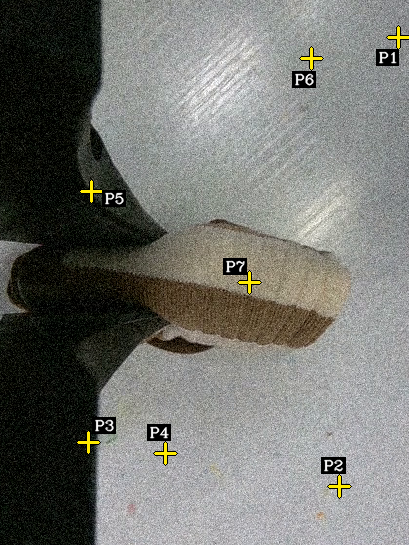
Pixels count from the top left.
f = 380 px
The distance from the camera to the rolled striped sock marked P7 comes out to 11 centimetres.
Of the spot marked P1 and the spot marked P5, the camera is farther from the spot marked P1.
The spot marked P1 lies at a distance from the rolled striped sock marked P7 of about 12 centimetres.
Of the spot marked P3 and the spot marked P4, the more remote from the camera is the spot marked P4.
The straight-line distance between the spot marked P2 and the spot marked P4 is 8 centimetres.
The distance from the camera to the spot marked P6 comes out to 15 centimetres.
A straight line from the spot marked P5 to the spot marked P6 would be 12 centimetres long.
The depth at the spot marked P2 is 17 centimetres.
